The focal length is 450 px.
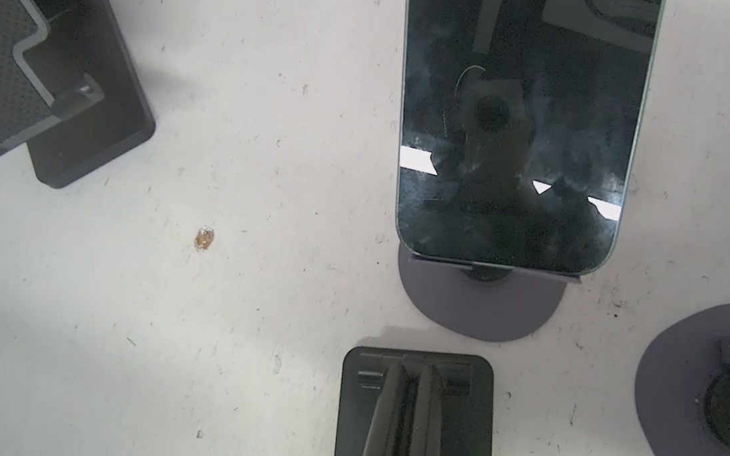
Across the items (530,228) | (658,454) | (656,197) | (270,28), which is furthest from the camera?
(270,28)

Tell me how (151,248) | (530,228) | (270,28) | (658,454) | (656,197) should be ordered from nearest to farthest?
(530,228) < (658,454) < (656,197) < (151,248) < (270,28)

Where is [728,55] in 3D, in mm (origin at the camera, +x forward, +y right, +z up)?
(230, 187, 83)

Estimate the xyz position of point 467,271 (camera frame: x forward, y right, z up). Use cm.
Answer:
(21.2, 4.9, -2.0)

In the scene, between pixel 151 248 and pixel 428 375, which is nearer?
pixel 428 375

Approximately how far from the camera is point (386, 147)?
0.24 meters

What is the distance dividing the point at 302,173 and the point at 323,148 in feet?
0.06

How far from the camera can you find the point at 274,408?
21.2 cm

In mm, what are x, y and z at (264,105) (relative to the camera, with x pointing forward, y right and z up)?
(261, -55, 64)

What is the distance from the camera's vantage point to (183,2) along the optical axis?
0.29 meters

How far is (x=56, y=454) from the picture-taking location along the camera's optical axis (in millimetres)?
222

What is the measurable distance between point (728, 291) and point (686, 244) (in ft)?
0.08

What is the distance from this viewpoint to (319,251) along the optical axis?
0.23m

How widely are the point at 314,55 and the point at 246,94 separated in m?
0.04

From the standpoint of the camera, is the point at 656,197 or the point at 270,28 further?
the point at 270,28

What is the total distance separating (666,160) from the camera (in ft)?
0.72

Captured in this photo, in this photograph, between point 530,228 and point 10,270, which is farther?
point 10,270

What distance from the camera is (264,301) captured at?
0.746 feet

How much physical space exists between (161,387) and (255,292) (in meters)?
0.06

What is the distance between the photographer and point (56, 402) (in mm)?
230

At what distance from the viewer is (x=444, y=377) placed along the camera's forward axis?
199 millimetres

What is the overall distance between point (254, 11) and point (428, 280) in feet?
0.61

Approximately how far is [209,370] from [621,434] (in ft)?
0.63
